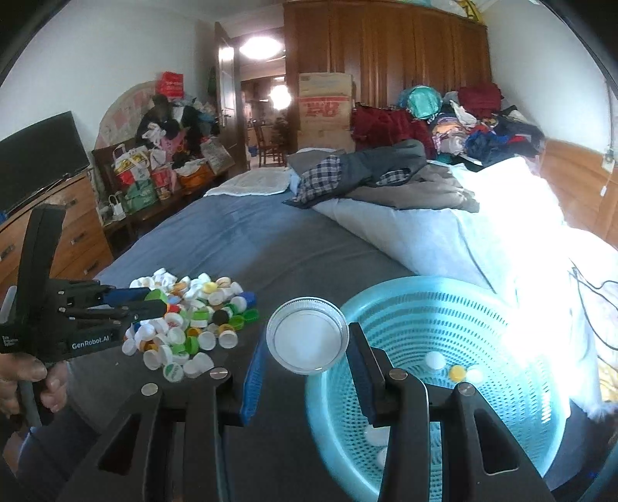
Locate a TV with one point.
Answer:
[46,154]

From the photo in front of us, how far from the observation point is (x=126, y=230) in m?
1.183

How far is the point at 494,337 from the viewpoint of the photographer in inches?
11.15

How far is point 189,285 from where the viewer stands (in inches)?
18.39

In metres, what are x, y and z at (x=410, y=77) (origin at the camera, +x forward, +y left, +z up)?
(1.395, -0.907, 1.631)

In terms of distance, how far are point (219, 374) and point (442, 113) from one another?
1998 mm

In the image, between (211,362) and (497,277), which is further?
(497,277)

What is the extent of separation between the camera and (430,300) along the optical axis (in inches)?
13.33

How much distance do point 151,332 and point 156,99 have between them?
189.9 cm

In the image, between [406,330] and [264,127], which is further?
[264,127]

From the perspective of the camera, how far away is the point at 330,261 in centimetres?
57.6

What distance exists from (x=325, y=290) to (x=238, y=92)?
2884 millimetres

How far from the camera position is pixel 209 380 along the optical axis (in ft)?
0.226

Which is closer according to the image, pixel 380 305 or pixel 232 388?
pixel 232 388

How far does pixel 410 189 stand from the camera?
0.750m

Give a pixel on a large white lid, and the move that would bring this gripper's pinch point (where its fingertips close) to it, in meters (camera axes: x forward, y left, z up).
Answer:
(307, 336), offset (-0.022, 0.000, 0.004)

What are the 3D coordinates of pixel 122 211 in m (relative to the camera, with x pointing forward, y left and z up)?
(1.108, 1.107, 0.341)

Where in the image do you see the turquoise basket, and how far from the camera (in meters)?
(386,305), 0.328 meters

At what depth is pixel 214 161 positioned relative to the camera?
1.818 metres

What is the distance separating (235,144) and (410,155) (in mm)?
2049
